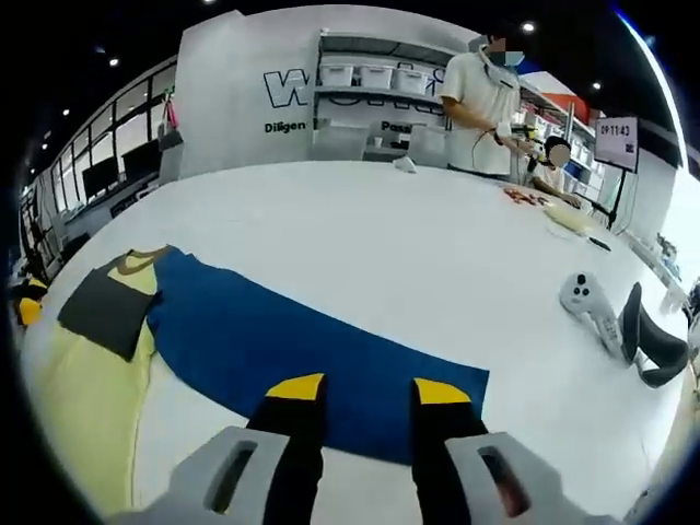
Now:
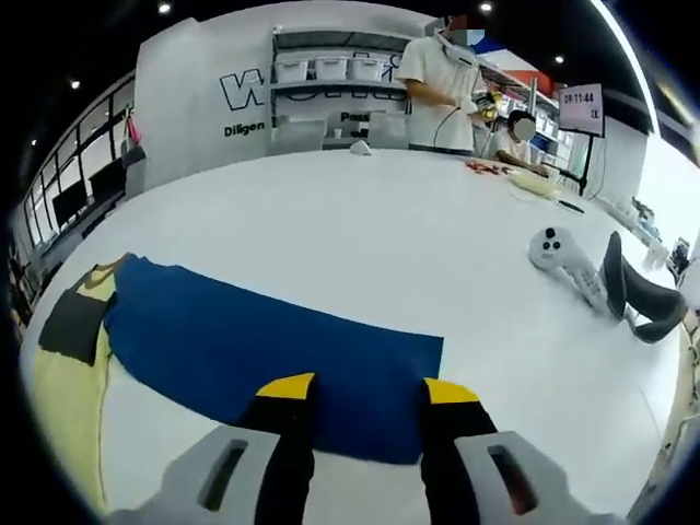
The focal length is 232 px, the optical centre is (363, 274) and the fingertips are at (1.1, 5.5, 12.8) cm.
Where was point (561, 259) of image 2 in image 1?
[588, 305]
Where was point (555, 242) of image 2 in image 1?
[584, 288]
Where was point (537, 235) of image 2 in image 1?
[569, 279]
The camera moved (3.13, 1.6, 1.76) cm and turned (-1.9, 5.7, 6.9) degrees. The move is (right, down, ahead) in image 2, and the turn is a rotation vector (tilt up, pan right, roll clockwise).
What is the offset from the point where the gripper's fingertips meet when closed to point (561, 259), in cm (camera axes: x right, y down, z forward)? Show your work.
Match in image 1: (588, 305)
Lens distortion: too large to triangulate
Depth by eye ≈ 19.8 cm
Right of the camera ≈ 23.4 cm
Down from the camera ≈ -1.7 cm
From the fingertips = (right, down, depth) - fingertips = (23.4, -1.7, 19.8) - (1.1, 5.5, 12.8) = (22.3, -7.2, 7.0) cm
Between the fingers? no
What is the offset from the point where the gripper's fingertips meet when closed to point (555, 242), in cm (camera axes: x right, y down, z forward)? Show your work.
Match in image 1: (584, 288)
Lens distortion: too large to triangulate
Depth by eye ≈ 20.8 cm
Right of the camera ≈ 23.3 cm
Down from the camera ≈ -3.9 cm
From the fingertips = (right, down, depth) - fingertips = (23.3, -3.9, 20.8) - (1.1, 5.5, 12.8) = (22.2, -9.4, 8.0) cm
Between the fingers? no
